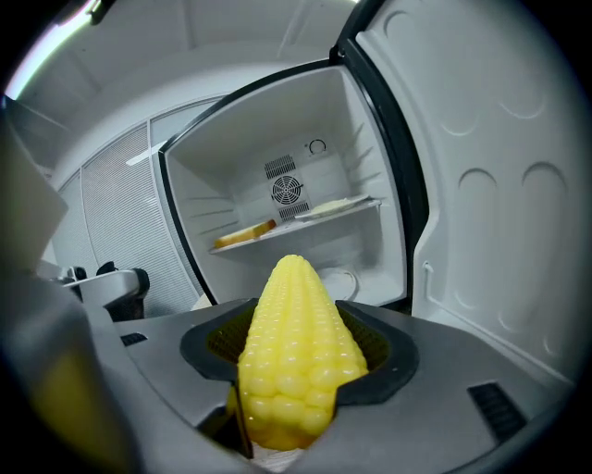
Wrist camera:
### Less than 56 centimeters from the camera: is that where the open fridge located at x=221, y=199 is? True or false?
True.

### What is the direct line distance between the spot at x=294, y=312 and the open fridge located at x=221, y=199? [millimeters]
Roughly 380 millimeters.

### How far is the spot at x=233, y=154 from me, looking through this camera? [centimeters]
Roughly 31.8 centimeters.

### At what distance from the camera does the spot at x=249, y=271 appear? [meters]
It's roughly 0.388 meters from the lens.

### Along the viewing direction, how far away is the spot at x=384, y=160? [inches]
6.3 inches from the camera.

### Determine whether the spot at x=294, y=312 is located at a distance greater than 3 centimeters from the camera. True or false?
True.

